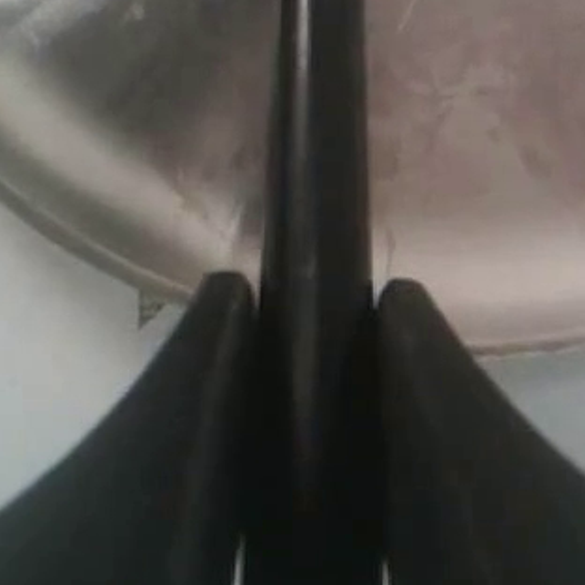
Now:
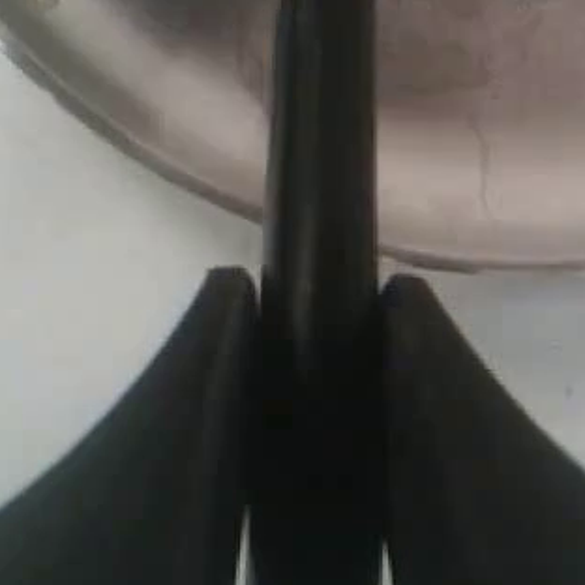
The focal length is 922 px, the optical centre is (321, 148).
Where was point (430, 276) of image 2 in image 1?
hidden
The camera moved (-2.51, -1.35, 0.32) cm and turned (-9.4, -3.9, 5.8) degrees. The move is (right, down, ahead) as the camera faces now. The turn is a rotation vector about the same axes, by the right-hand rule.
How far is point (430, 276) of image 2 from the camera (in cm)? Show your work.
Match in image 1: hidden, so can't triangulate
Depth by eye ~ 19.1 cm
